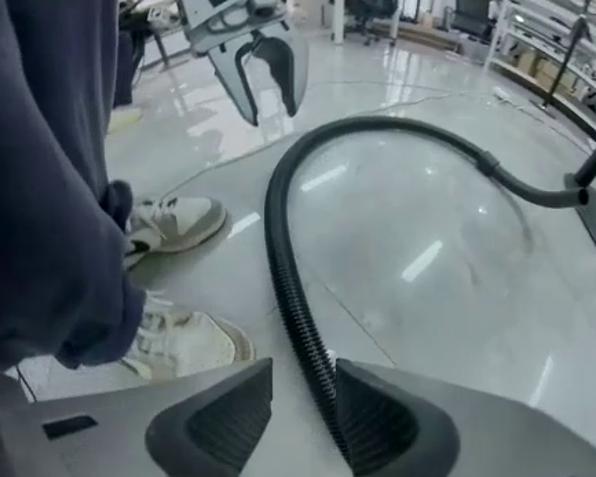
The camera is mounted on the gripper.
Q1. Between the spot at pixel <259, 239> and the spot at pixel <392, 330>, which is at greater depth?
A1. spot at pixel <259, 239>

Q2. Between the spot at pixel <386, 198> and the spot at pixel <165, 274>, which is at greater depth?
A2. spot at pixel <386, 198>

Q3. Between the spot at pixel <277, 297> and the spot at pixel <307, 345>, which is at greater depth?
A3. spot at pixel <277, 297>

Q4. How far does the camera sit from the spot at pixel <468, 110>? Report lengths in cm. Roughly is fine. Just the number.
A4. 66

